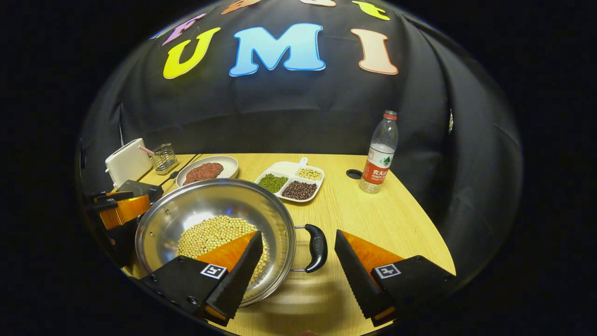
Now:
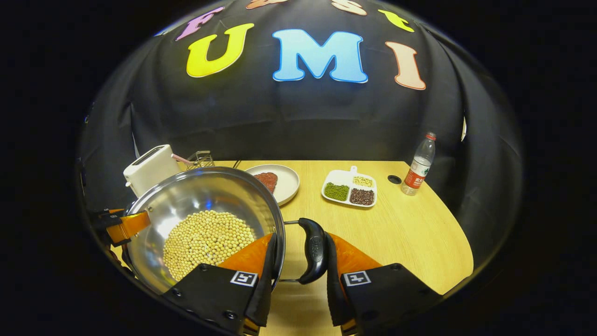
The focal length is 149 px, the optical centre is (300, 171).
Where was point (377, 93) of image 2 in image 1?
[337, 80]
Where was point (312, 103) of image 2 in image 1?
[265, 94]
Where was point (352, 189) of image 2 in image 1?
[291, 182]
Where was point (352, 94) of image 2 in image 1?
[310, 83]
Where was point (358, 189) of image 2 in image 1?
[299, 181]
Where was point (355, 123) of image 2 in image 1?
[311, 113]
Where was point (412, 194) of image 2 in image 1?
[373, 192]
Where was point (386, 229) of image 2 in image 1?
hidden
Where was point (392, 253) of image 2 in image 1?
hidden
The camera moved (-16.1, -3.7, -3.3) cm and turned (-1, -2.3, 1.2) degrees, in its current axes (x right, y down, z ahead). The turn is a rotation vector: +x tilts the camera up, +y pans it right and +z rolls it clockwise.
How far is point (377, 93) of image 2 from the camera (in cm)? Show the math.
In image 1: (337, 80)
Lens distortion: too large to triangulate
Depth by eye ≈ 45.7 cm
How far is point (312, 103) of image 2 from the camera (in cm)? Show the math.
In image 1: (265, 94)
Lens distortion: too large to triangulate
Depth by eye ≈ 50.6 cm
